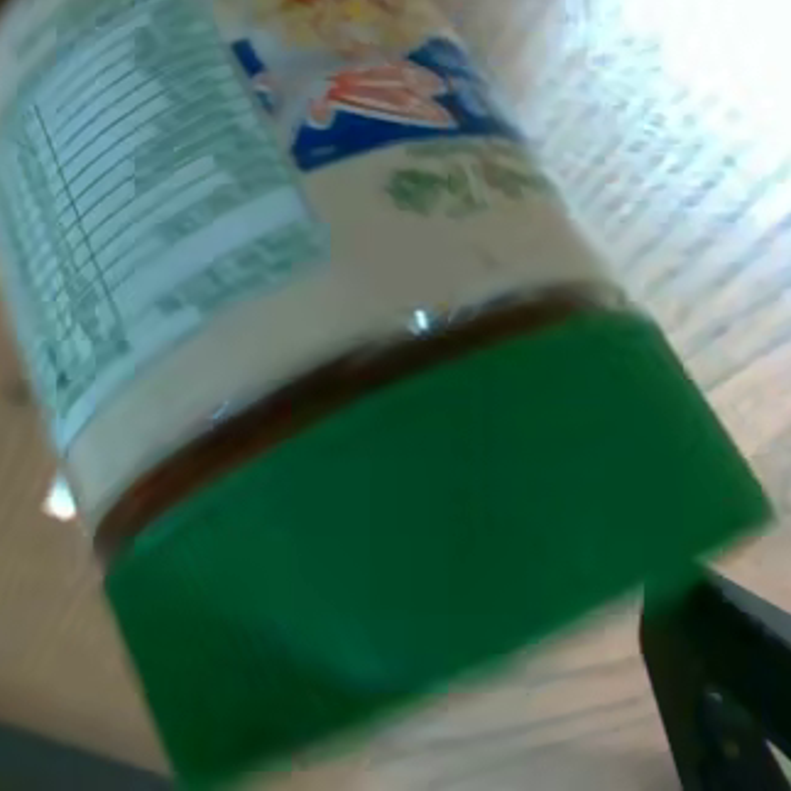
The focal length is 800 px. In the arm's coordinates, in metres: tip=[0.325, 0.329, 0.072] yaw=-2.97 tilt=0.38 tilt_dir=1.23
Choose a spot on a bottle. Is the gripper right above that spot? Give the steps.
Bottle: pixel (397, 451)
Going straight down, the gripper lands at: (367, 243)
Error right in the image ≈ 0.010 m
Error up in the image ≈ 0.036 m, ignoring height (the point only appears below the landing spot because of the viewpoint)
Image right, in the arm's axes = (cos(yaw), sin(yaw)) = (cos(-2.97), sin(-2.97)) = (-0.985, -0.171)
Image up, in the arm's axes = (-sin(yaw), cos(yaw)) = (0.171, -0.985)
Move = error right × image right + error up × image up = 0.010 × (-0.985, -0.171) + 0.036 × (0.171, -0.985) = (-0.004, -0.037) m
Goal = tip + move = (0.325, 0.329) + (-0.004, -0.037) = (0.321, 0.292) m
Length of the move = √((-0.004)² + (-0.037)²) = 0.037 m
Lined up (within 0.02 m)? 0.037 ≥ 0.02, so no
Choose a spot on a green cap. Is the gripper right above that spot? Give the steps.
Green cap: pixel (527, 481)
Going straight down, the gripper lands at: (367, 243)
Error right in the image ≈ 0.021 m
Error up in the image ≈ 0.034 m, ignoring height (the point only appears below the landing spot because of the viewpoint)
Image right, in the arm's axes = (cos(yaw), sin(yaw)) = (cos(-2.97), sin(-2.97)) = (-0.985, -0.171)
Image up, in the arm's axes = (-sin(yaw), cos(yaw)) = (0.171, -0.985)
Move = error right × image right + error up × image up = 0.021 × (-0.985, -0.171) + 0.034 × (0.171, -0.985) = (-0.015, -0.037) m
Goal = tip + move = (0.325, 0.329) + (-0.015, -0.037) = (0.310, 0.292) m
Length of the move = √((-0.015)² + (-0.037)²) = 0.040 m
Lined up (within 0.02 m)? 0.040 ≥ 0.02, so no
